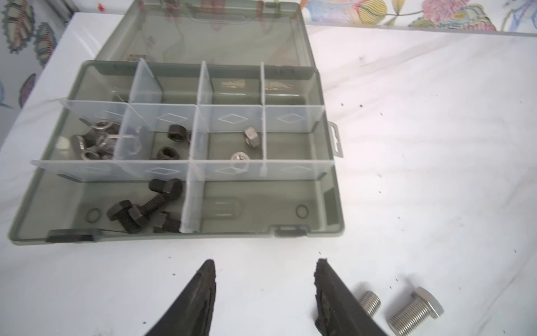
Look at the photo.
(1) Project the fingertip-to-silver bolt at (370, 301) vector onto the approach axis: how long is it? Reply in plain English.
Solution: For the fingertips to be even with the silver bolt at (370, 301), the arm must advance 1.9 inches.
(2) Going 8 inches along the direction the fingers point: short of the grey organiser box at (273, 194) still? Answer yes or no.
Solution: No.
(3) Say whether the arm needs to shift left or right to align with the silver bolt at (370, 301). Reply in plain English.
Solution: Horizontally, the silver bolt at (370, 301) is offset from the gripper to the right.
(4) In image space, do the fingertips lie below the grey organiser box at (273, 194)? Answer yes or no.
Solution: Yes.
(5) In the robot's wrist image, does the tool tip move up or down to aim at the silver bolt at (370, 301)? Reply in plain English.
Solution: In this camera frame, the fingers aim at the silver bolt at (370, 301) once they move down.
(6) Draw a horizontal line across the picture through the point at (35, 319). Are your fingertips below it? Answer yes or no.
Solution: No.
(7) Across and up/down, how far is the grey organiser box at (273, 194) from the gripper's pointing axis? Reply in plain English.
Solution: Aligning the claw with the grey organiser box at (273, 194) in the gripper's frame takes 0.5 inches to the right and 1.9 inches down.
